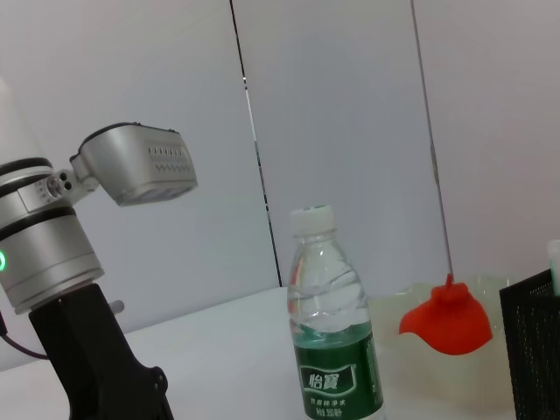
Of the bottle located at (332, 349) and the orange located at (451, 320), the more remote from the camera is the orange.
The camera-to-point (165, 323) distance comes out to 0.873 m.
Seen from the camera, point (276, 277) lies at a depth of 1.000 m.
